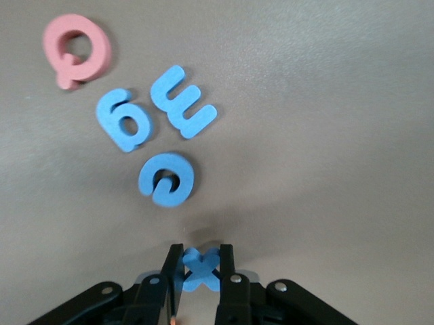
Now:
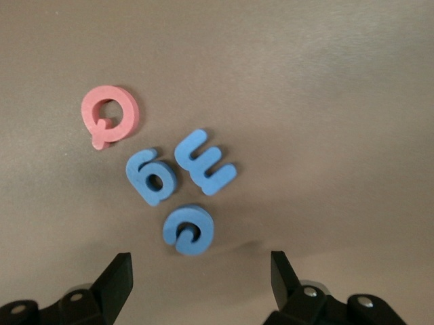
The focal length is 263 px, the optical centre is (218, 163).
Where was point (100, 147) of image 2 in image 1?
[67, 87]
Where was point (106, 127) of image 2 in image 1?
[73, 63]
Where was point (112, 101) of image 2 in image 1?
[80, 35]
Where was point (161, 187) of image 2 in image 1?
[136, 132]
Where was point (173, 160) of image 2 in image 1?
[149, 102]
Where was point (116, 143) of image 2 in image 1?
[86, 84]
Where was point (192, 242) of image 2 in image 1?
[170, 191]
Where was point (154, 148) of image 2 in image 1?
[128, 89]
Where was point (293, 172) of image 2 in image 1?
[276, 116]
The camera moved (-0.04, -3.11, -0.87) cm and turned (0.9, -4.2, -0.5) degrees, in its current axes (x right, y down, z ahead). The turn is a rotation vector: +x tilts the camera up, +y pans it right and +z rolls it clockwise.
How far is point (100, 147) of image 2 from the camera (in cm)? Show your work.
Same point in image 1: (67, 87)
Lens distortion: small
Corrected for the turn = (67, 87) rotated by (-0.9, 4.2, 0.5) degrees = (93, 93)
Disparity in y = 93 − 147 = -54 px
Pixels from centre = 93 − 163 = -70 px
Depth = (focal length × move down − pixels from centre × move ahead) ÷ disparity = (263 × (-3.11) − (-70) × (-0.87)) ÷ (-54) = (-817.93 − 60.9) ÷ (-54) = -878.83 ÷ (-54) = 16.3 cm
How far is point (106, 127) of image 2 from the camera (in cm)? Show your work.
Same point in image 1: (73, 63)
Lens distortion: small
Corrected for the turn = (73, 63) rotated by (-0.9, 4.2, 0.5) degrees = (99, 70)
Disparity in y = 70 − 127 = -57 px
Pixels from centre = 70 − 163 = -93 px
Depth = (focal length × move down − pixels from centre × move ahead) ÷ disparity = (263 × (-3.11) − (-93) × (-0.87)) ÷ (-57) = (-817.93 − 80.91) ÷ (-57) = -898.84 ÷ (-57) = 15.8 cm
